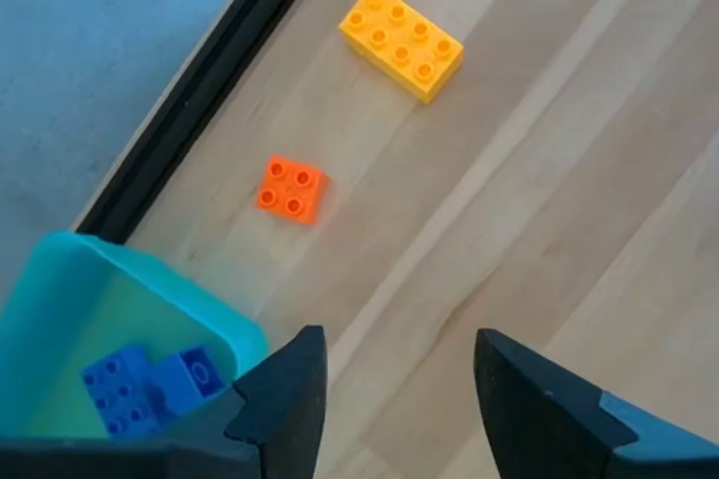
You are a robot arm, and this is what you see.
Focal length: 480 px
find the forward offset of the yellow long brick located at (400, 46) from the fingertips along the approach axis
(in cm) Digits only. 19.1
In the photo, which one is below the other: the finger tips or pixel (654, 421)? pixel (654, 421)
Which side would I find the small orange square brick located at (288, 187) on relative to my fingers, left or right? left
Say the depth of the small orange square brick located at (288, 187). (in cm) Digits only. 27.2
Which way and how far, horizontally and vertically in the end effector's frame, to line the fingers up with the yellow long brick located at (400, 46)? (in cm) right by 1.3 / up by 8.2
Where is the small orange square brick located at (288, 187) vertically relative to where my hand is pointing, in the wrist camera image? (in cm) up by 0.7
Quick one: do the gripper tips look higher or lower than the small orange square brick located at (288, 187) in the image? lower
